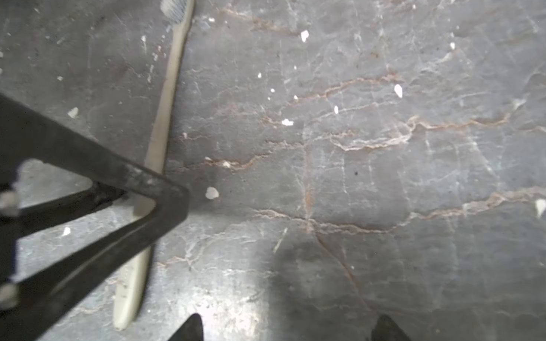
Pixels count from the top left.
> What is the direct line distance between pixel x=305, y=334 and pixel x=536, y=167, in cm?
12.9
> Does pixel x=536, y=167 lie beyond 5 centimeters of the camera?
yes
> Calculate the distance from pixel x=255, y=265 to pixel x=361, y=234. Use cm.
5.6
